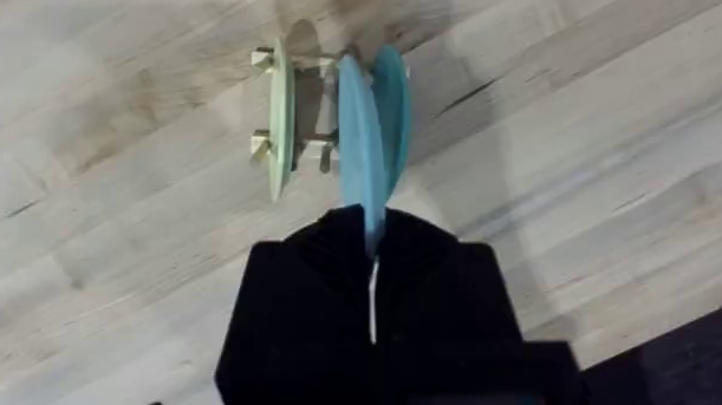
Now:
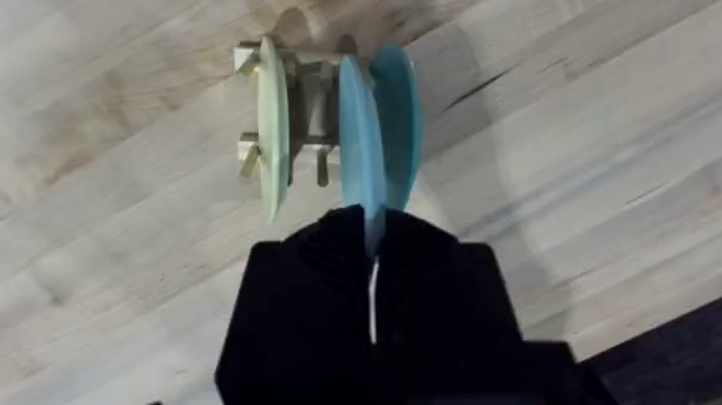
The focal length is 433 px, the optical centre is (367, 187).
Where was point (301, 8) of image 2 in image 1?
[311, 20]
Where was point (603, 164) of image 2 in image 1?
[590, 170]
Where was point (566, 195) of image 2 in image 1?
[556, 199]
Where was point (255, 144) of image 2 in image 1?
[266, 139]
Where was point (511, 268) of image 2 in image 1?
[505, 270]
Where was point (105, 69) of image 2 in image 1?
[139, 68]
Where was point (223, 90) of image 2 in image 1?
[242, 90]
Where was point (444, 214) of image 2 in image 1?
[442, 214]
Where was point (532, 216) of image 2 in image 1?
[525, 219]
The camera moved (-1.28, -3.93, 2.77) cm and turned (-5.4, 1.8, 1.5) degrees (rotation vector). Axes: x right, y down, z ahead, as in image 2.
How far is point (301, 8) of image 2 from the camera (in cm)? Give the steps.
Match in image 1: (311, 20)
Lens distortion: small
With the camera's turn undone = (311, 20) rotated by (5.4, -1.8, -1.5) degrees = (289, -28)
Shift in y = -28 - 8 = -36 px
Pixels from centre = -28 - 187 = -215 px
Depth = (focal length × move down - pixels from centre × move ahead) / shift = (433 × (-3.93) - (-215) × 2.77) / (-36) = (-1701.69 - (-595.55)) / (-36) = -1106.14 / (-36) = 30.7 cm
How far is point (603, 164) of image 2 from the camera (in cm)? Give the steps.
Match in image 1: (590, 170)
Lens distortion: small
With the camera's turn undone = (590, 170) rotated by (5.4, -1.8, -1.5) degrees = (574, 124)
Shift in y = 124 - 164 = -40 px
Pixels from centre = 124 - 187 = -63 px
Depth = (focal length × move down - pixels from centre × move ahead) / shift = (433 × (-3.93) - (-63) × 2.77) / (-40) = (-1701.69 - (-174.51)) / (-40) = -1527.18 / (-40) = 38.2 cm
